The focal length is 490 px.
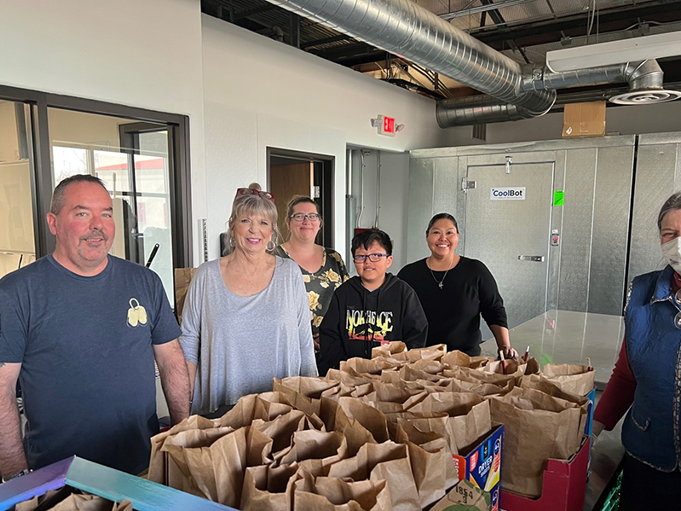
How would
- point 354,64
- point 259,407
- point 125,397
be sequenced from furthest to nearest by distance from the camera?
1. point 354,64
2. point 125,397
3. point 259,407

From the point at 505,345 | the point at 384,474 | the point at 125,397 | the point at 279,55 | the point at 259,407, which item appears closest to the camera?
the point at 384,474

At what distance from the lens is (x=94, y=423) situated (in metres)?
1.51

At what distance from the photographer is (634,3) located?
4.08m

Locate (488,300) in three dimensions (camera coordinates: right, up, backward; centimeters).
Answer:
(77, -23, -251)

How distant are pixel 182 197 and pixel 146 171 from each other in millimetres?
382

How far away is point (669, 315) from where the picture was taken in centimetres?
132

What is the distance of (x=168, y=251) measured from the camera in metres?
3.58

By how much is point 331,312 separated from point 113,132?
2369 mm

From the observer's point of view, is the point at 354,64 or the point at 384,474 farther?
the point at 354,64

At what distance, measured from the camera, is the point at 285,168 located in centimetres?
517

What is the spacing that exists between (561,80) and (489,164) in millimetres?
1178

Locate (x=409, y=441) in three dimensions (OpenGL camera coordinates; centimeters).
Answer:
(12, -33, -86)

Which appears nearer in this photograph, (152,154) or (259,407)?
(259,407)

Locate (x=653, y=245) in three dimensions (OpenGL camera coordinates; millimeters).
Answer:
(3000, 98, -4603)

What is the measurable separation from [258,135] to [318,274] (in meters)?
1.87

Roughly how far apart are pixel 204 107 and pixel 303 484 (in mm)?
3291

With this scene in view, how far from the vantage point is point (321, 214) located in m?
4.87

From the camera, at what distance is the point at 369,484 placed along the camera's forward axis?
0.75 metres

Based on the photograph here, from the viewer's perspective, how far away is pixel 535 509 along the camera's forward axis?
1046 mm

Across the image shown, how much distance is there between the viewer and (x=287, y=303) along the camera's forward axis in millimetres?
1814

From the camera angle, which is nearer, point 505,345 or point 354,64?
point 505,345

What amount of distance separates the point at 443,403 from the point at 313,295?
1.52 meters
